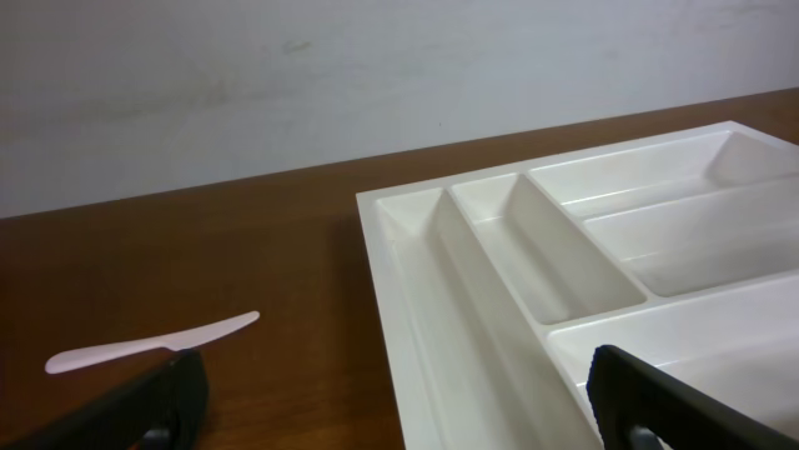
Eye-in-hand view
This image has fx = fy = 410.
> To center the gripper on the white knife seen at 70,360, go left or right? Format: JSON
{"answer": "left"}
> How much farther forward along the tool axis is the white knife seen at 70,360 than the fingertips (millimetres)? Format: JSON
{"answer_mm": 181}
